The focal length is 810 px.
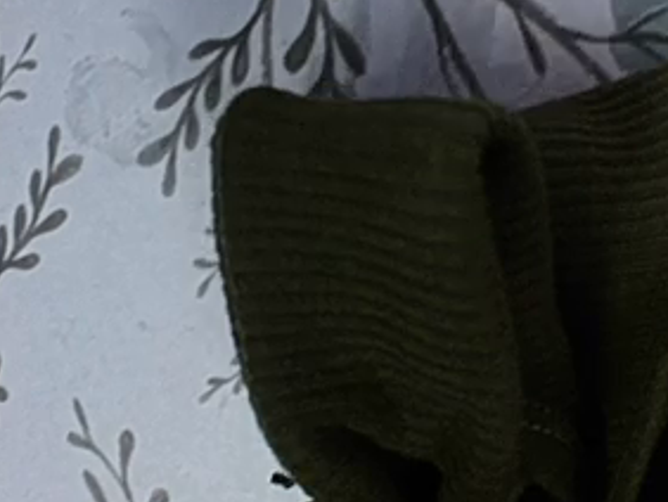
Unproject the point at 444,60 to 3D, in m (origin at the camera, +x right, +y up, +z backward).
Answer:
(0.014, 0.024, -0.098)

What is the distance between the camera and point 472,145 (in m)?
0.07

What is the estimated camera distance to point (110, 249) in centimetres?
11.9

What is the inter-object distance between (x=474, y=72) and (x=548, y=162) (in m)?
0.02

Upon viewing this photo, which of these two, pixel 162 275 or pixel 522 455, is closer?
pixel 522 455

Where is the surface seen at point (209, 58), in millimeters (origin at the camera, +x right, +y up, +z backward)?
(-18, 27, -110)

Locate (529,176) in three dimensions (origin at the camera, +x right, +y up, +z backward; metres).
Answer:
(0.020, 0.008, -0.082)

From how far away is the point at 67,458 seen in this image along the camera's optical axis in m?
0.13

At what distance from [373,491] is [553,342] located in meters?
0.03

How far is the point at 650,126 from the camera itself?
8.5 cm

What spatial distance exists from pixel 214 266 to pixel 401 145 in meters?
0.04

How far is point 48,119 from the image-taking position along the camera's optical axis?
0.397 feet

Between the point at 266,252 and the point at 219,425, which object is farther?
the point at 219,425

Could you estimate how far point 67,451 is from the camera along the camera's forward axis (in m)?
0.13

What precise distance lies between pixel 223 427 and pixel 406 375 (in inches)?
1.70

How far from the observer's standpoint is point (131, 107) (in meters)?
0.12

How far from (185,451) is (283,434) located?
35mm

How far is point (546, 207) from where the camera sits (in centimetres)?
8.3

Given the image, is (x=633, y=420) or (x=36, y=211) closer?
(x=633, y=420)

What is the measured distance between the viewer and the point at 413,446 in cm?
8.5

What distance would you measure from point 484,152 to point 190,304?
5.3 centimetres
